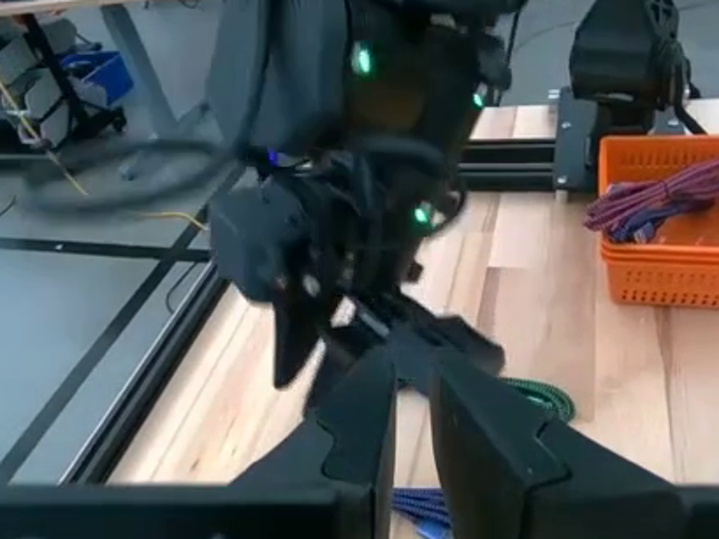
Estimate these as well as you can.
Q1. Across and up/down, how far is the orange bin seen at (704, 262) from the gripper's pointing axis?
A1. right: 0.227 m / down: 0.070 m

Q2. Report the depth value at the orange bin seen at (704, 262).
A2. 0.396 m

